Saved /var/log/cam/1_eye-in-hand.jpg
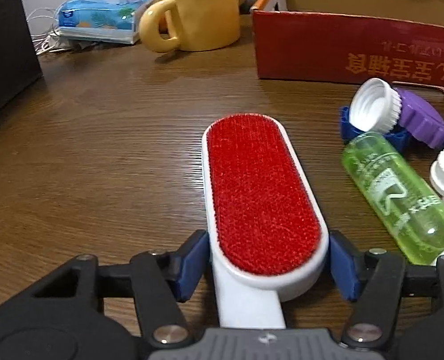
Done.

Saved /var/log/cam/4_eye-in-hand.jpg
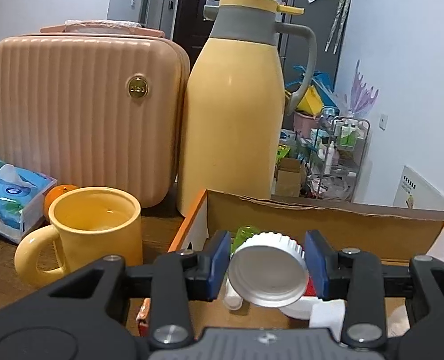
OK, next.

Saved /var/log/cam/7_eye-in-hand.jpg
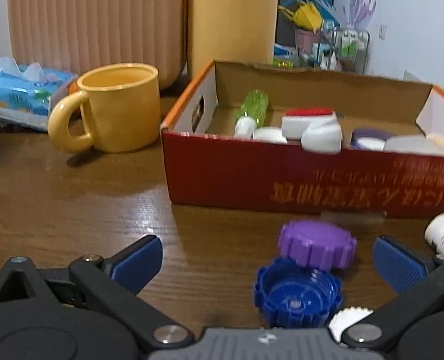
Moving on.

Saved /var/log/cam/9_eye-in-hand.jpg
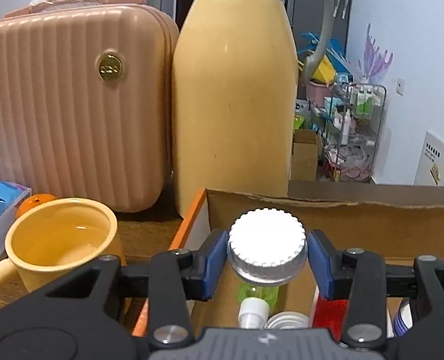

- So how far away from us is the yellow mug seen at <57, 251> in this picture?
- 26.9 centimeters.
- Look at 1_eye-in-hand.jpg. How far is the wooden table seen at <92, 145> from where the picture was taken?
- 26.7 centimeters.
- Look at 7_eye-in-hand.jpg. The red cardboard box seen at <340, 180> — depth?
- 24.6 centimeters.
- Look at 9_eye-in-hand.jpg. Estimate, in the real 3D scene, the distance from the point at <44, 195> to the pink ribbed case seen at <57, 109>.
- 9.1 centimeters.
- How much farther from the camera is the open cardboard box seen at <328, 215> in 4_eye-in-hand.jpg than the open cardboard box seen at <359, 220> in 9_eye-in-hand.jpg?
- 8.9 centimeters.
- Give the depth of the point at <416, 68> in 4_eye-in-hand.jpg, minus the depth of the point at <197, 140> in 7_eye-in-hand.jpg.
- 109.9 centimeters.
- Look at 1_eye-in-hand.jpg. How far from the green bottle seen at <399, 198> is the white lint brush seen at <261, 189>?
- 7.0 centimeters.
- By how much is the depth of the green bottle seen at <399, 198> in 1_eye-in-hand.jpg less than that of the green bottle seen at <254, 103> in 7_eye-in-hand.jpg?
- 25.1 centimeters.
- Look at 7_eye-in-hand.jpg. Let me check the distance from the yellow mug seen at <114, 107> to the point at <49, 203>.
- 11.9 centimeters.
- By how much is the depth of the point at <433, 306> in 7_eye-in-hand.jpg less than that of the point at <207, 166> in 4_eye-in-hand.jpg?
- 36.2 centimeters.
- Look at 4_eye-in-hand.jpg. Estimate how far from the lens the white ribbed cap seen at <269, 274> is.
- 15.5 centimeters.
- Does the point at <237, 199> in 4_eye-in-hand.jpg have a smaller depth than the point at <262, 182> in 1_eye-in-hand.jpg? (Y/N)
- N.
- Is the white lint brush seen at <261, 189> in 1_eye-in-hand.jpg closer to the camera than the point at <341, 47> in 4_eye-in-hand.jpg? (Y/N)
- Y.
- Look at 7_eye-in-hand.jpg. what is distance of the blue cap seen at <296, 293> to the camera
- 19.6 centimeters.
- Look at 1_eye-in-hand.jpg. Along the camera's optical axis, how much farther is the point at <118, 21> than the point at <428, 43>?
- 18.8 centimeters.
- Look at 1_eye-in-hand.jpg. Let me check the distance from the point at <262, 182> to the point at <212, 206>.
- 2.8 centimeters.
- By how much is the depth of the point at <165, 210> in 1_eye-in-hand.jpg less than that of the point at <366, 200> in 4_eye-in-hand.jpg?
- 164.9 centimeters.
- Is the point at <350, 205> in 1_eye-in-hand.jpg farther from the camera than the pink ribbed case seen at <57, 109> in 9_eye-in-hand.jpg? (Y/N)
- N.
